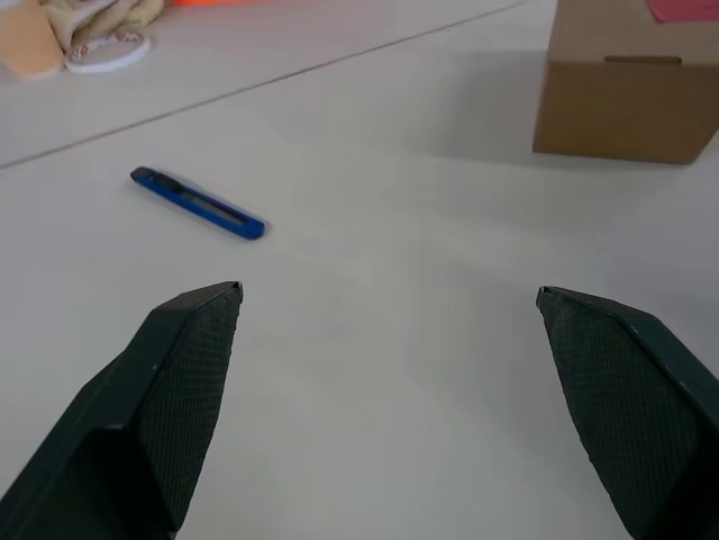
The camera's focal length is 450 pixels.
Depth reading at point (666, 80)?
8.8 inches
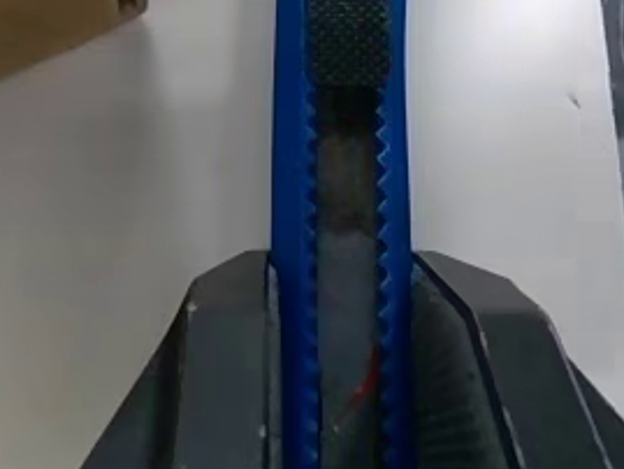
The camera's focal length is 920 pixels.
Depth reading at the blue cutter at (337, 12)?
3.9 inches
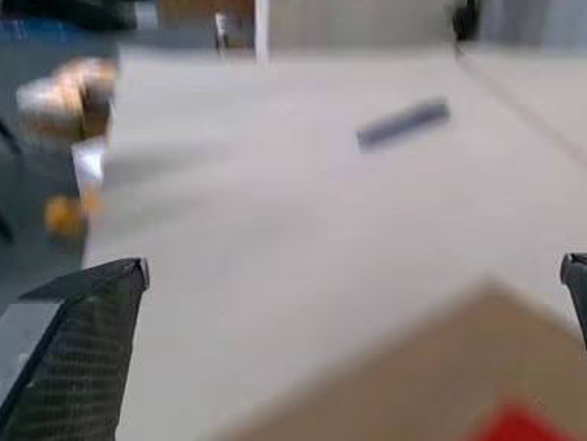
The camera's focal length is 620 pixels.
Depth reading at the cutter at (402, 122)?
21.9 inches
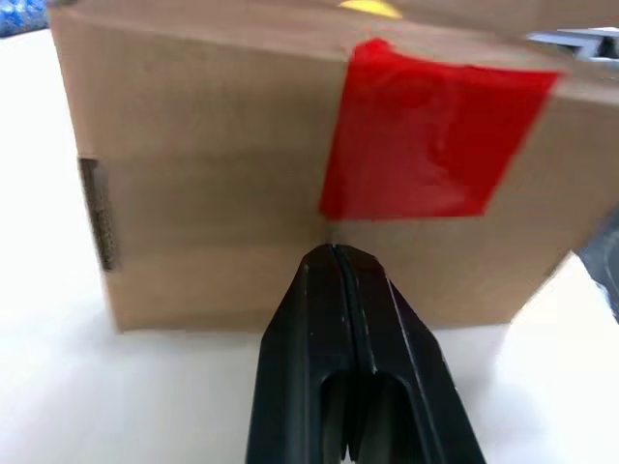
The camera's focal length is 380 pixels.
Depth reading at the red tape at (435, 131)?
3.0 inches
